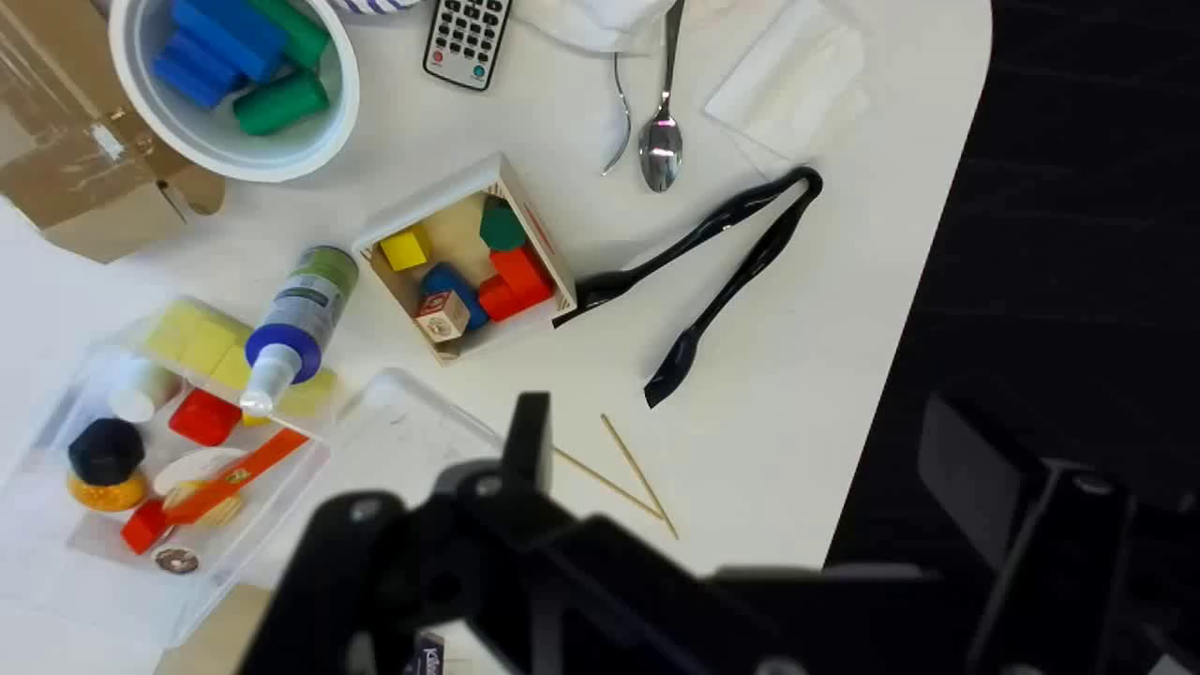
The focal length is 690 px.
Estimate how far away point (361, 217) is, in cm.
58.8
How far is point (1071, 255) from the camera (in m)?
1.54
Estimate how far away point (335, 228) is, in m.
0.59
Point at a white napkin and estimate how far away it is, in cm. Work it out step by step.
Location: (789, 99)
Opposite edges: (753, 45), (838, 130)
Size in pixels = √((838 − 753)² + (130 − 45)²) = 120 px
Physical size ≈ 10.5 cm
Depth = focal length × physical size / size in pixels = 690 × 10.5 / 120 = 60.4 cm
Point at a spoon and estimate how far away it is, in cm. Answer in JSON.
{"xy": [660, 142], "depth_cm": 55.8}
